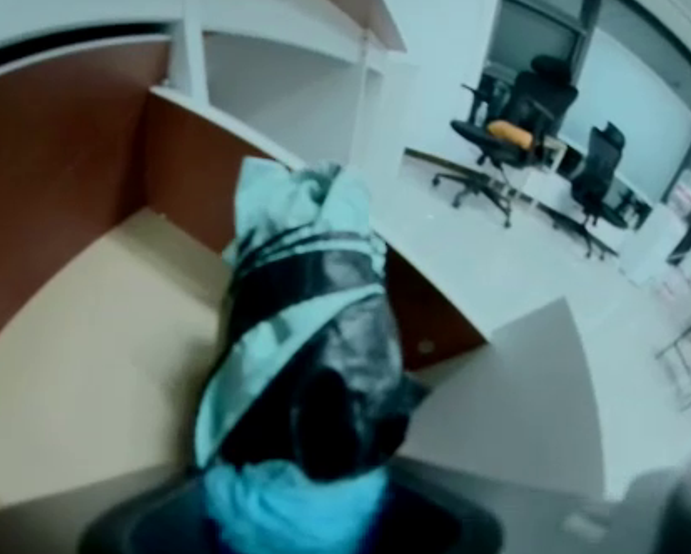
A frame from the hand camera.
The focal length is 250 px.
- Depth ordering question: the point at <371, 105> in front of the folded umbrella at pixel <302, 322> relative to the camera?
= No
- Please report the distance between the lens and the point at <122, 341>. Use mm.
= 109
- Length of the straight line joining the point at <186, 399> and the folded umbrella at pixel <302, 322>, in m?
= 0.113
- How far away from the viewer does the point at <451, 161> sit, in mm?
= 2301
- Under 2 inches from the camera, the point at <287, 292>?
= No
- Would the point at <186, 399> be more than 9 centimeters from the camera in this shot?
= Yes
